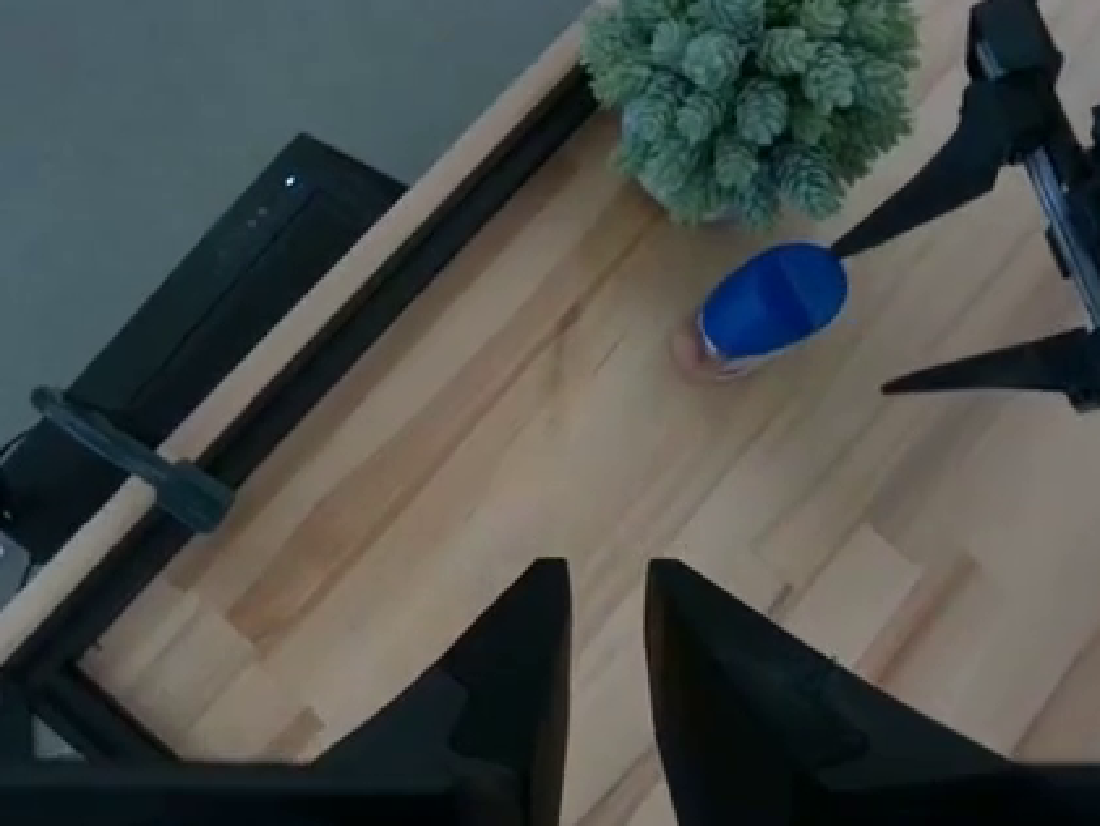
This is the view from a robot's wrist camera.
Is the bottle near (774, 304) less than 0.065 metres wide from edge to edge?

yes

in the picture, is the green spiky plant ball near (751, 69) down or up relative to the bottle near (774, 304)?

up

Would the bottle near (774, 304) need to be nudged right or left to be horizontally centred in the image?

left

Which way sideways should the green spiky plant ball near (751, 69) move so that it sits halfway across the photo horizontally?

left

